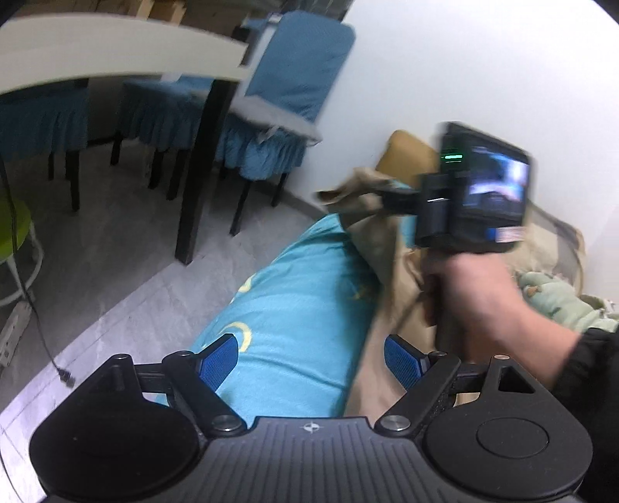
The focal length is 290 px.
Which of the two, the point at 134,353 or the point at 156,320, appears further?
the point at 156,320

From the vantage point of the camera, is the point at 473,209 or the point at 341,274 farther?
the point at 341,274

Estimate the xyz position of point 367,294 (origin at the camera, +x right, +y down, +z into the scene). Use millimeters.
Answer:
(75, 34, 387)

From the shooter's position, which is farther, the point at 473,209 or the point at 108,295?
the point at 108,295

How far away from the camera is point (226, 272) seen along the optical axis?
901 mm

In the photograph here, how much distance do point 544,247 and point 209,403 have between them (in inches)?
45.95

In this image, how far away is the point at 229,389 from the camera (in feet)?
0.734

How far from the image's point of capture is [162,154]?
101.9cm

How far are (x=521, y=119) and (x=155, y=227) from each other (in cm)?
151.3

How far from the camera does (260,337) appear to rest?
0.280 metres

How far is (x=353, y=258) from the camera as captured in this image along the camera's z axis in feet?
1.458

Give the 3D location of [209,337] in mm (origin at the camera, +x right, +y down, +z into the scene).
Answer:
(-113, 75, 300)

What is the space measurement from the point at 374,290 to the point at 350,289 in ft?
0.137

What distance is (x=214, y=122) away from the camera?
0.589m

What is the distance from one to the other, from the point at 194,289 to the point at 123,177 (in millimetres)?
737

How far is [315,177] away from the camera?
1290 millimetres

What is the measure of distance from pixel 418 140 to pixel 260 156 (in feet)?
2.070

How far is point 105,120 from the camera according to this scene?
103.4 cm

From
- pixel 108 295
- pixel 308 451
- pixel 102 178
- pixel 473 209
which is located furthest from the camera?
pixel 102 178

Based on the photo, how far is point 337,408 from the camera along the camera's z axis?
236 millimetres

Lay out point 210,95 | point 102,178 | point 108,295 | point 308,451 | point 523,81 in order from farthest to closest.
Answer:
1. point 102,178
2. point 523,81
3. point 108,295
4. point 210,95
5. point 308,451

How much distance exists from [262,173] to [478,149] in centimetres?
83.6

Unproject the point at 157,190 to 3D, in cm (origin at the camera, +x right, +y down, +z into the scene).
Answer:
(-66.5, -34.1, 107.8)
